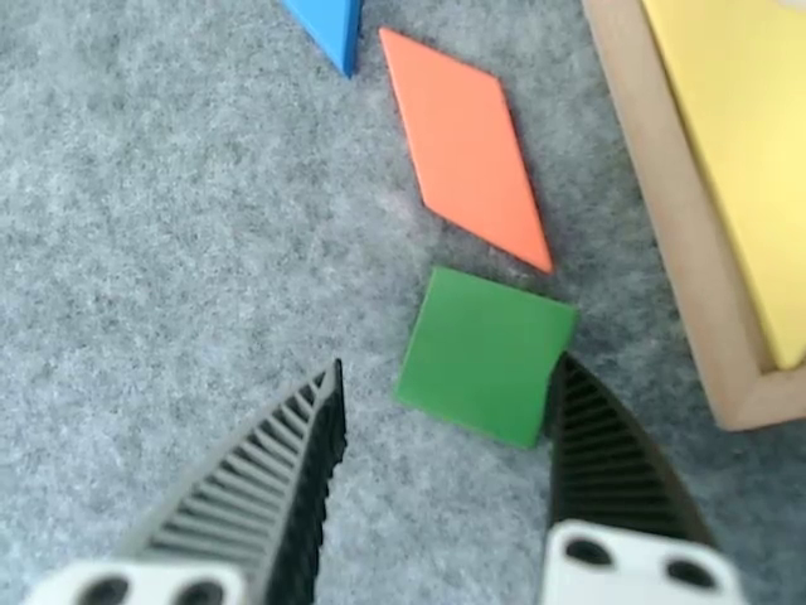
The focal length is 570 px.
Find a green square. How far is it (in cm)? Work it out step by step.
Position in the image: (485, 356)
Opposite edges: (467, 428), (509, 288)
Span in the image = sqrt((509 - 467)^2 + (428 - 288)^2) = 146 px
Real span: about 3.5 cm
Distance = focal length * real span / span in the image = 570 * 3.5 / 146 = 13.7 cm
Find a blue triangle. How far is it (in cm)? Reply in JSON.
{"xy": [328, 23], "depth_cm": 14.9}
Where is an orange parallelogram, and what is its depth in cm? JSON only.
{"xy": [466, 145], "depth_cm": 13.8}
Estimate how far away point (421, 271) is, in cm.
14.9
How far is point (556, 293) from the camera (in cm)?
14.0
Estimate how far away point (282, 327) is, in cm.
15.9
